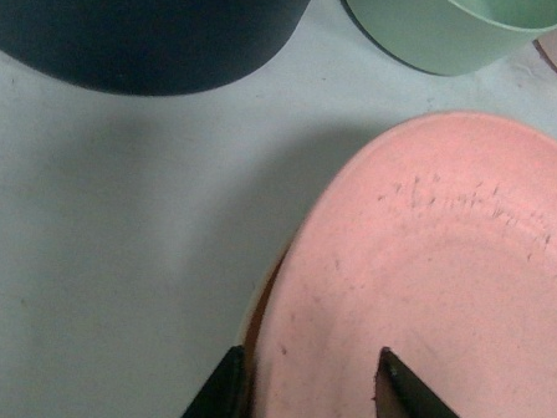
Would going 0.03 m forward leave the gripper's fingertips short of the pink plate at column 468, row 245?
Yep
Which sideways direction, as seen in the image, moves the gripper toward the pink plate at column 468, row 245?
Right
